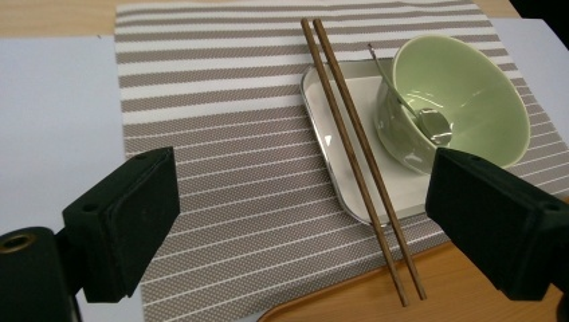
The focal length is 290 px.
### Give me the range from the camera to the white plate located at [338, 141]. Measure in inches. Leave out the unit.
10

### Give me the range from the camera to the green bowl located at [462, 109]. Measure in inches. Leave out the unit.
11

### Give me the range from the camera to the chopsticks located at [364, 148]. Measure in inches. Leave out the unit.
9

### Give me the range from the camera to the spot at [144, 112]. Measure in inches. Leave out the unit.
9

